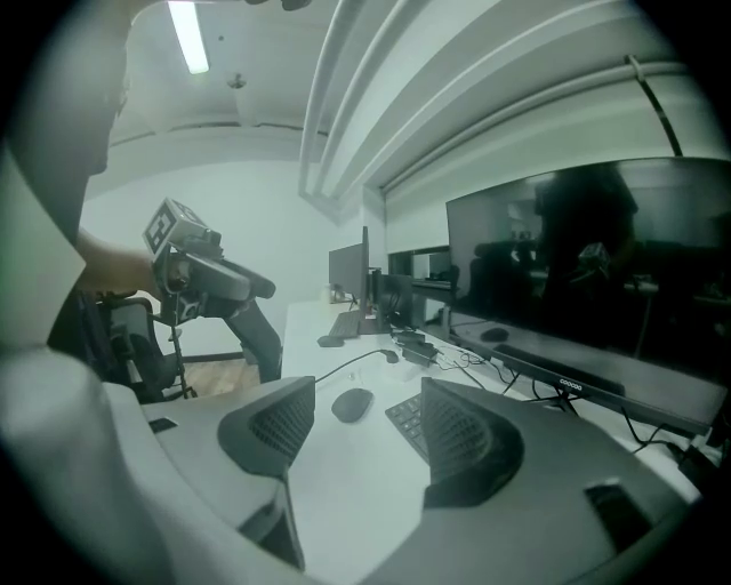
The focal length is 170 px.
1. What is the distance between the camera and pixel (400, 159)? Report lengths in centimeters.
99.7cm
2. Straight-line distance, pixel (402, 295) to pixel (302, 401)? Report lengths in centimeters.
80.8cm
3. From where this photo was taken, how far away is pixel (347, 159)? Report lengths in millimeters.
1358mm
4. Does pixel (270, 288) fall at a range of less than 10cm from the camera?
no
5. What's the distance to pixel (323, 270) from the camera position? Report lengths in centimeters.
214.5cm
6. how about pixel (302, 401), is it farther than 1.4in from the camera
yes
